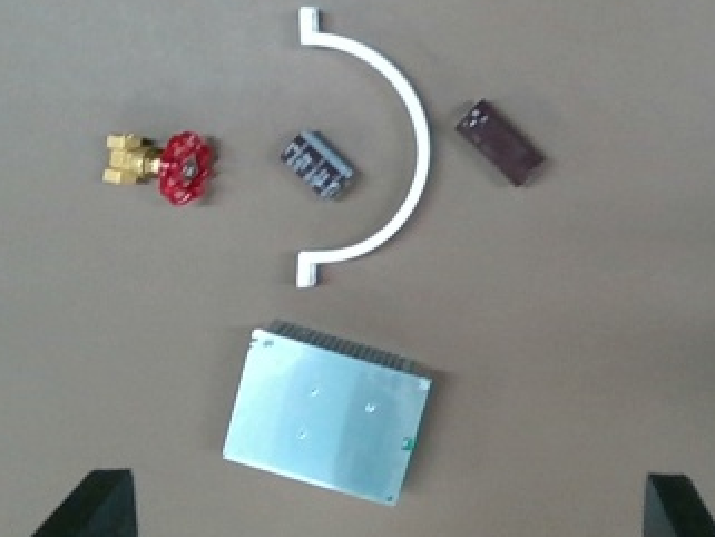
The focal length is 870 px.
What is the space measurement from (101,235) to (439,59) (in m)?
0.286

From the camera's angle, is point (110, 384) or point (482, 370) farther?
point (110, 384)

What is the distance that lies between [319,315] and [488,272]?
13.0 centimetres

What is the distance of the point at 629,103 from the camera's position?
596 millimetres

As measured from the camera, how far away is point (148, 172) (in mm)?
633

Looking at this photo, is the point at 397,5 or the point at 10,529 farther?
the point at 10,529

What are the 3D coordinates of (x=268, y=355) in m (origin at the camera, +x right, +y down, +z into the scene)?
(-0.061, 0.060, 0.629)

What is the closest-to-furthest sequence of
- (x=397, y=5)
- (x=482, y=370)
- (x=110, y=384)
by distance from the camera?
(x=397, y=5) < (x=482, y=370) < (x=110, y=384)

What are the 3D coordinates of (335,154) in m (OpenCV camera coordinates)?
(-0.015, -0.084, 0.631)

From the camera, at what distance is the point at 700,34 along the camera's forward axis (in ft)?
1.902

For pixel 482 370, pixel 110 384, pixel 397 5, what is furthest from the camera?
pixel 110 384

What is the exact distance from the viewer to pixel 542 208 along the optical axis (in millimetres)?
618

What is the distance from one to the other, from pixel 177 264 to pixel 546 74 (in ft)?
1.010

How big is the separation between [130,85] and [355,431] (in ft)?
0.986

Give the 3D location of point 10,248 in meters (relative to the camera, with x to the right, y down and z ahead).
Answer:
(-0.261, -0.017, 0.682)

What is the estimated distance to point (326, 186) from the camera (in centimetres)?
61.5

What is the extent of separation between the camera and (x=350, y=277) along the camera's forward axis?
648 millimetres

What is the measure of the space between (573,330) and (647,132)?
155mm

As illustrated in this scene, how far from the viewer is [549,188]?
0.615 m

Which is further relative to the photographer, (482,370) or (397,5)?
(482,370)

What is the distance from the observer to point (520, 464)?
65.6 centimetres

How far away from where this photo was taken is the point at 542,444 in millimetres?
650

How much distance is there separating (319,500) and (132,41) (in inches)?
14.65
